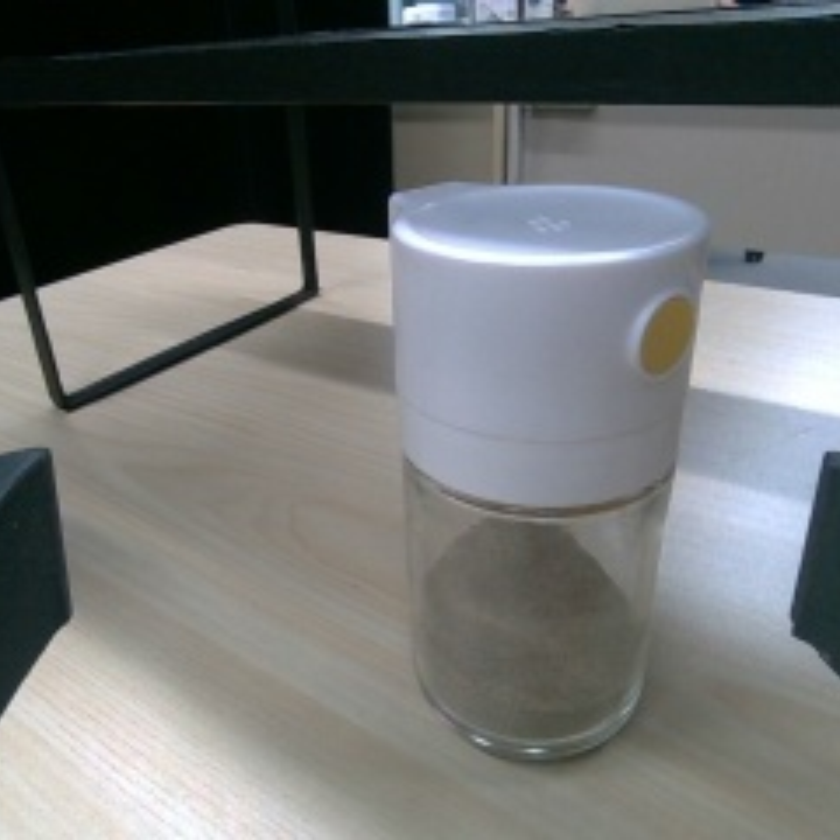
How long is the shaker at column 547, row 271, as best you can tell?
13.2 centimeters.
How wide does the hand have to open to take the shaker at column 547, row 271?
5.4 centimeters.
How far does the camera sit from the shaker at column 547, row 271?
12.5 centimeters.
